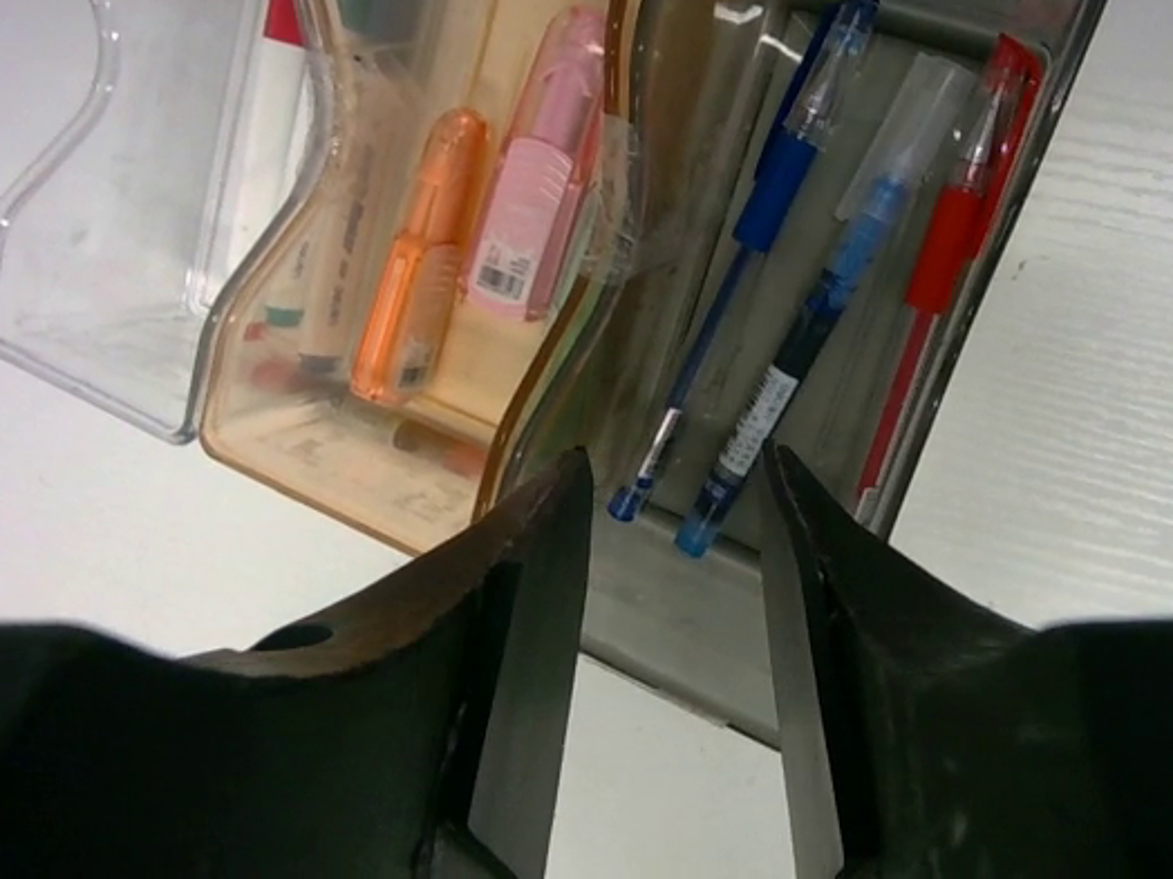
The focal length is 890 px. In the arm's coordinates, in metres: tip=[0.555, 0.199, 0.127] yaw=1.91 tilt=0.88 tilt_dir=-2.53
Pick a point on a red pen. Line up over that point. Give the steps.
Red pen: at (997, 119)
Going straight down, the gripper lands at: (783, 412)
Offset right in the picture ≈ 0.051 m
Offset up in the picture ≈ 0.069 m
Picture right, in the arm's axes = (cos(yaw), sin(yaw)) = (cos(1.91), sin(1.91)) = (-0.333, 0.943)
Picture up, in the arm's axes = (-sin(yaw), cos(yaw)) = (-0.943, -0.333)
Move = offset right · picture right + offset up · picture up = 0.051 · (-0.333, 0.943) + 0.069 · (-0.943, -0.333) = (-0.082, 0.025) m
New position = tip + move = (0.555, 0.199) + (-0.082, 0.025) = (0.473, 0.224) m
Distance to move = √((-0.082)² + 0.025²) = 0.086 m
Lined up to begin with (within 0.02 m)? 0.086 ≥ 0.02, so no
